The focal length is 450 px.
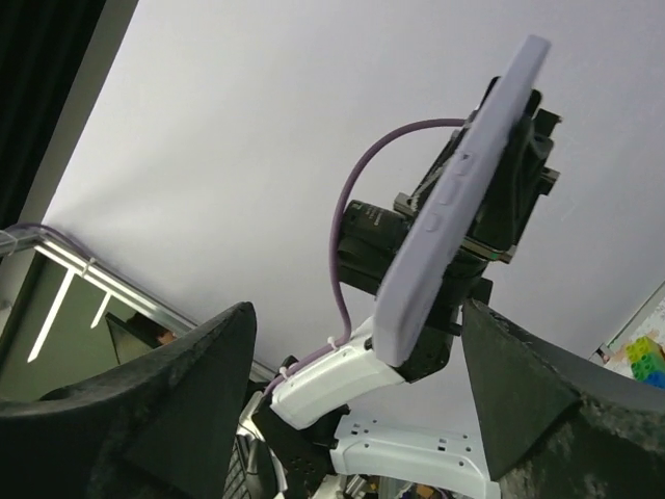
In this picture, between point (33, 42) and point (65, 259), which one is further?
point (33, 42)

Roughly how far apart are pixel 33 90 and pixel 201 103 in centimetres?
188.8

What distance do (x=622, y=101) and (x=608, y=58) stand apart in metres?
0.07

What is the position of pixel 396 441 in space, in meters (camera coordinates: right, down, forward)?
(0.074, 0.220, 0.508)

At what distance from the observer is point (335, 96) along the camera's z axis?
72.0cm

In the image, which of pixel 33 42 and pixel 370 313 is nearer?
pixel 370 313

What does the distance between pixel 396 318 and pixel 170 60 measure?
2.441 ft

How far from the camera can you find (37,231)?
83.4cm

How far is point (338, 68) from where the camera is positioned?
70.8 cm

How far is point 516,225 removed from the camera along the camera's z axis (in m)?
0.26

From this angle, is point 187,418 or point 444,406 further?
point 444,406

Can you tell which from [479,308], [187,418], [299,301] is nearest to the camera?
[187,418]

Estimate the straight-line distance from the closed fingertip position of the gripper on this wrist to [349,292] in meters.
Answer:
0.64

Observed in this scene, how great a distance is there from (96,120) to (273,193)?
334mm

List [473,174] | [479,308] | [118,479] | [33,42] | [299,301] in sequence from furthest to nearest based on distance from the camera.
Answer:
[33,42], [299,301], [473,174], [479,308], [118,479]

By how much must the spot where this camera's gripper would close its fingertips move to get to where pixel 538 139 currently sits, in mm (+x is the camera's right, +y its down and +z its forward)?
(130, -94, 145)

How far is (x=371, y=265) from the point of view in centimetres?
36.3

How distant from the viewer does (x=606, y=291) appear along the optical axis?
28.28 inches

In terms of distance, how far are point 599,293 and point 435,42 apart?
486 millimetres

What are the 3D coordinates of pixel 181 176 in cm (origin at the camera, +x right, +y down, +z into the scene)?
(-26.1, -12.7, 79.6)

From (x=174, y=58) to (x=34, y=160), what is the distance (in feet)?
6.86

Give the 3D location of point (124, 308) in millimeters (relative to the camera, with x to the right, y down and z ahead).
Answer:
(-399, 113, 884)

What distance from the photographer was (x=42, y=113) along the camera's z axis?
7.384 feet

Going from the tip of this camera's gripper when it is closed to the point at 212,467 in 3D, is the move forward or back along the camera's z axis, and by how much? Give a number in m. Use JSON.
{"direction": "back", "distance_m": 0.040}

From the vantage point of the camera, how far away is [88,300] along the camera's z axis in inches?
109.55

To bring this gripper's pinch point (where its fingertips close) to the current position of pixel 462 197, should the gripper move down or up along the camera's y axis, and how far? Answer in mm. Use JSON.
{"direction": "up", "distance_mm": 39}

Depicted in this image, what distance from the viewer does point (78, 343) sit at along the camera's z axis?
2.88 metres
